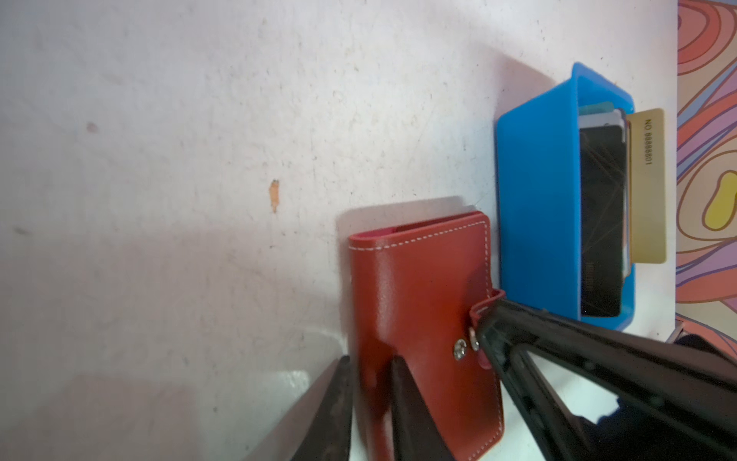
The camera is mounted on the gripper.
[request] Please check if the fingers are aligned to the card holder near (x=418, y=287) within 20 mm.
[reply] No.
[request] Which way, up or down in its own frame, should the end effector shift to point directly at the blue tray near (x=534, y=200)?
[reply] Up.
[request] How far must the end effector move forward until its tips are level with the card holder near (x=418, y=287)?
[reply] 1.6 cm.
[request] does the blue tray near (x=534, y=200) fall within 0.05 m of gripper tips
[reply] No.
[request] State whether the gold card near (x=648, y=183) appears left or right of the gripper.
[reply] Right.
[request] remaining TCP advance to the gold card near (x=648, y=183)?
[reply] 8.5 cm.
